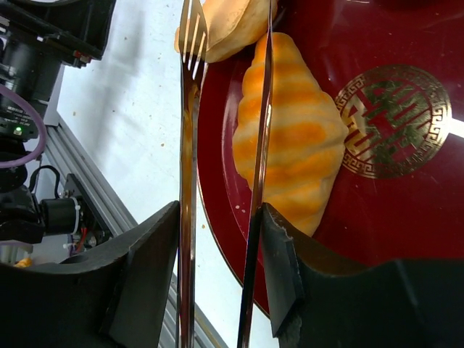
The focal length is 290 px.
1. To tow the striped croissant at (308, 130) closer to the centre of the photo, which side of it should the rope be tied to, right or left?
left
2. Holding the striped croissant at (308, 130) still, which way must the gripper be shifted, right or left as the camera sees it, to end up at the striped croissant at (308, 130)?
right
